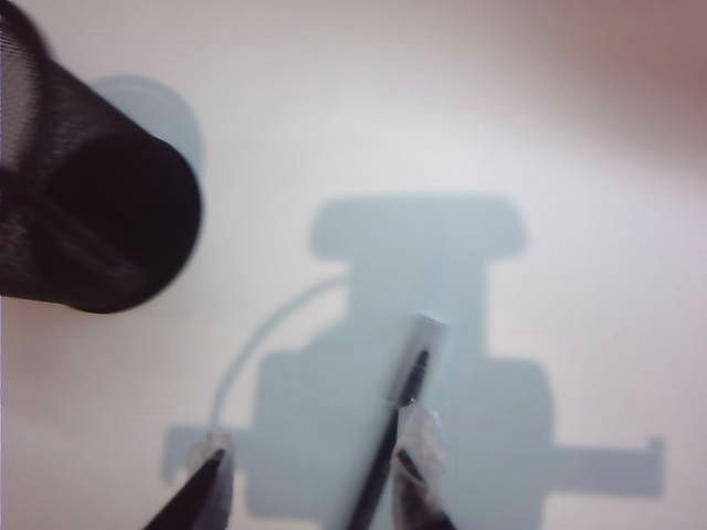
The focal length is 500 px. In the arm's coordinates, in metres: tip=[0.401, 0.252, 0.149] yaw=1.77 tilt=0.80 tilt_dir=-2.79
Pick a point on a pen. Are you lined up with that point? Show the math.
Pen: at (381, 456)
Going straight down, the gripper lands at: (381, 421)
Error right in the picture ≈ 0.001 m
Error up in the picture ≈ -0.012 m
Picture right, in the arm's axes = (cos(yaw), sin(yaw)) = (cos(1.77), sin(1.77)) = (-0.198, 0.980)
Picture up, in the arm's axes = (-sin(yaw), cos(yaw)) = (-0.980, -0.198)
Move = error right · picture right + error up · picture up = 0.001 · (-0.198, 0.980) + (-0.012) · (-0.980, -0.198) = (0.012, 0.003) m
Target = tip + move = (0.401, 0.252) + (0.012, 0.003) = (0.413, 0.255) m
Distance to move = √(0.012² + 0.003²) = 0.012 m
Lined up (within 0.02 m)? 0.012 < 0.02, so yes
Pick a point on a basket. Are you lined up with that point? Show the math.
Basket: at (88, 211)
Going straight down, the gripper lands at: (381, 421)
Error right in the picture ≈ -0.086 m
Error up in the picture ≈ 0.066 m
Picture right, in the arm's axes = (cos(yaw), sin(yaw)) = (cos(1.77), sin(1.77)) = (-0.198, 0.980)
Picture up, in the arm's axes = (-sin(yaw), cos(yaw)) = (-0.980, -0.198)
Move = error right · picture right + error up · picture up = -0.086 · (-0.198, 0.980) + 0.066 · (-0.980, -0.198) = (-0.048, -0.097) m
Target = tip + move = (0.401, 0.252) + (-0.048, -0.097) = (0.353, 0.155) m
Distance to move = √((-0.048)² + (-0.097)²) = 0.108 m
Lined up (within 0.02 m)? 0.108 ≥ 0.02, so no
